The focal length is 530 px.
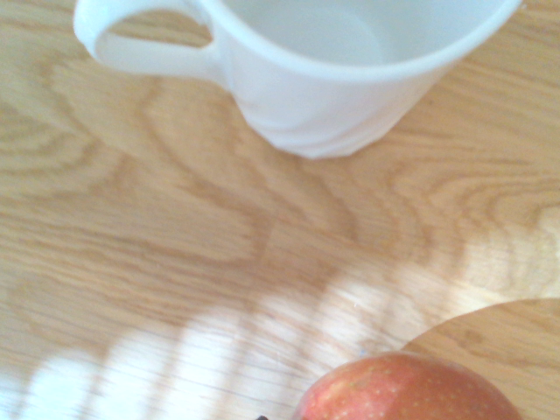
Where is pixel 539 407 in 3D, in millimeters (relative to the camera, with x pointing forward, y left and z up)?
(180, -87, -68)

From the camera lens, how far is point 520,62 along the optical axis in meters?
0.190

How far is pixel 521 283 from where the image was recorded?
0.600 feet

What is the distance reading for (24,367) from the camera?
0.572 ft

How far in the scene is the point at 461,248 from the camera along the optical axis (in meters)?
0.183

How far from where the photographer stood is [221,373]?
6.95 inches

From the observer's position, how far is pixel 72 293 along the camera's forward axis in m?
0.177

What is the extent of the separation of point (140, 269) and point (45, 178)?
0.144 feet

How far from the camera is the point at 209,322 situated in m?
0.178

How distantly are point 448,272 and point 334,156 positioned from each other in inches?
2.19

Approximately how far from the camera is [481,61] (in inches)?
7.45

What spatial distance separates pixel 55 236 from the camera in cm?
17.8

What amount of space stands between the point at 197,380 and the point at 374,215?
8.1 centimetres

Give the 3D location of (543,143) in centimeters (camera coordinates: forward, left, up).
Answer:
(18.8, -9.2, 2.2)

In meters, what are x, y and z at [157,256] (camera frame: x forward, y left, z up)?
(0.179, 0.042, -0.017)

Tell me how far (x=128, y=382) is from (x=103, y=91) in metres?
0.098

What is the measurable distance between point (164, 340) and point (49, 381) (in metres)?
0.039

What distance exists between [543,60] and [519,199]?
51mm
